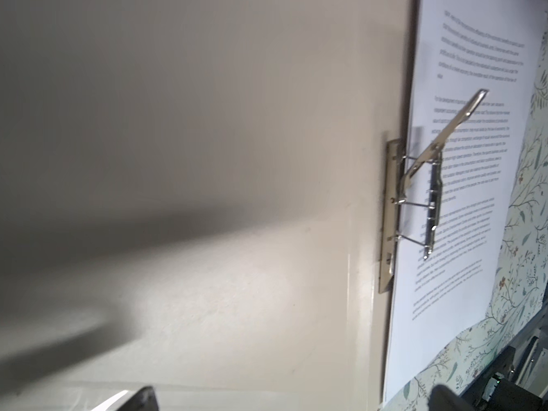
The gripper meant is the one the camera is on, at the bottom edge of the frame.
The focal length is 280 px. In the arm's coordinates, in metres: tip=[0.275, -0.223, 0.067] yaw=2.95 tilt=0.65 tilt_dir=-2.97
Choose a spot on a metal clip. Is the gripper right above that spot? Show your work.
Metal clip: pixel (397, 185)
Where the gripper would land: (227, 331)
Gap right in the image ~ 0.111 m
Gap up in the image ~ 0.063 m
Image right, in the arm's axes = (cos(yaw), sin(yaw)) = (cos(2.95), sin(2.95)) = (-0.982, 0.190)
Image up, in the arm's axes = (-sin(yaw), cos(yaw)) = (-0.190, -0.982)
Move = gap right * image right + gap up * image up = 0.111 * (-0.982, 0.190) + 0.063 * (-0.190, -0.982) = (-0.121, -0.041) m
New position = tip + move = (0.275, -0.223) + (-0.121, -0.041) = (0.154, -0.264) m
Distance to move = sqrt((-0.121)**2 + (-0.041)**2) = 0.128 m
Lined up (within 0.02 m)? 0.128 >= 0.02, so no
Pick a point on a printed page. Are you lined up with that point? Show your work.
Printed page: pixel (478, 37)
Where the gripper would land: (227, 331)
Gap right in the image ~ 0.204 m
Gap up in the image ~ 0.162 m
Image right, in the arm's axes = (cos(yaw), sin(yaw)) = (cos(2.95), sin(2.95)) = (-0.982, 0.190)
Image up, in the arm's axes = (-sin(yaw), cos(yaw)) = (-0.190, -0.982)
Move = gap right * image right + gap up * image up = 0.204 * (-0.982, 0.190) + 0.162 * (-0.190, -0.982) = (-0.231, -0.120) m
New position = tip + move = (0.275, -0.223) + (-0.231, -0.120) = (0.044, -0.343) m
Distance to move = sqrt((-0.231)**2 + (-0.120)**2) = 0.260 m
Lined up (within 0.02 m)? 0.260 >= 0.02, so no
